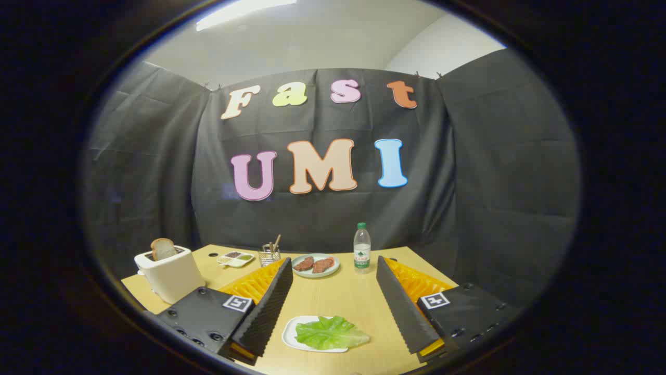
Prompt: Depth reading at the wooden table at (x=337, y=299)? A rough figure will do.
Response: About 0.42 m.

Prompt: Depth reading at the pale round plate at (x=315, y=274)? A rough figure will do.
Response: About 0.55 m.

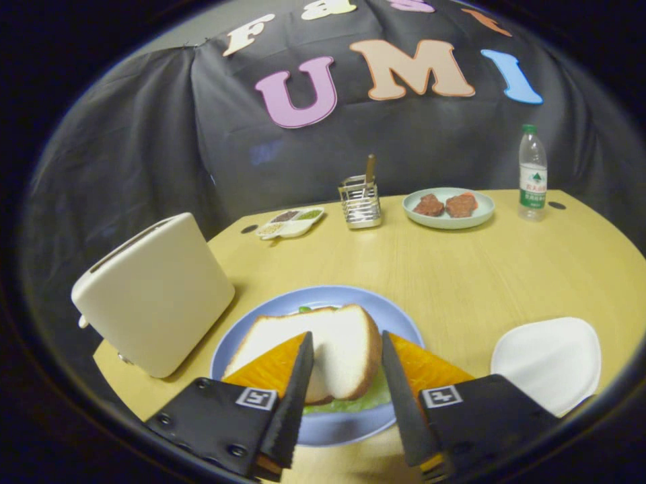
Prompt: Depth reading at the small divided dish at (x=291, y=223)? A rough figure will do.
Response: About 0.58 m.

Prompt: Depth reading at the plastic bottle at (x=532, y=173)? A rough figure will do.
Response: About 0.26 m.

